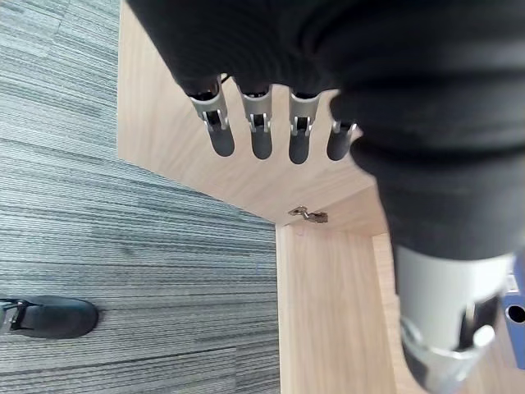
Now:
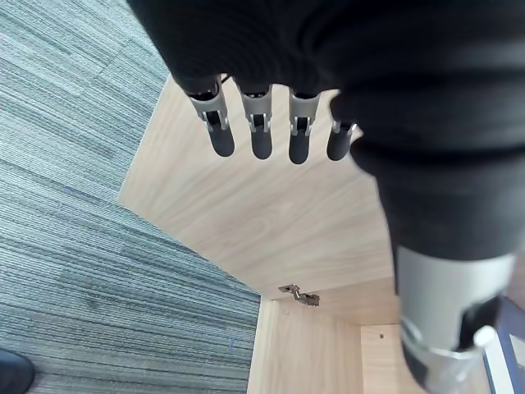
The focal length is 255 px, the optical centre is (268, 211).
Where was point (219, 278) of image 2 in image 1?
[233, 215]
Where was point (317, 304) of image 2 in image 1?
[326, 220]
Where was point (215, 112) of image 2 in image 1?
on the gripper
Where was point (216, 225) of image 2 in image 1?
[216, 161]
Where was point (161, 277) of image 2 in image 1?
[180, 220]
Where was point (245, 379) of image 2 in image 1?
[274, 292]
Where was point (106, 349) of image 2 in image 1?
[151, 284]
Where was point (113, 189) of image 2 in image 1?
[111, 147]
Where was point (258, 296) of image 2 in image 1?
[273, 225]
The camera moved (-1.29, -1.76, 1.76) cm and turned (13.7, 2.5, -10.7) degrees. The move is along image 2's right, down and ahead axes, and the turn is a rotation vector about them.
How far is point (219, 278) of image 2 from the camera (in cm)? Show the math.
Same point in image 1: (233, 215)
Lens distortion: small
Without the rotation = (233, 215) rotated by (-13.7, -2.5, 10.7) degrees = (214, 269)
Shift in y = 269 - 278 = -9 px, too small to triangulate
Estimated depth: about 51.3 cm
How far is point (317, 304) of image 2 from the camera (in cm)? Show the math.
Same point in image 1: (326, 220)
Lens distortion: small
Without the rotation = (326, 220) rotated by (-13.7, -2.5, 10.7) degrees = (308, 292)
Shift in y = 292 - 304 = -12 px
Pixels from centre = 292 - 211 = 81 px
Depth = (focal length * move down - pixels from centre * move ahead) / shift = (255 * (-1.76) - 81 * 1.76) / (-12) = (-448.8 - 142.56) / (-12) = -591.36 / (-12) = 49.3 cm
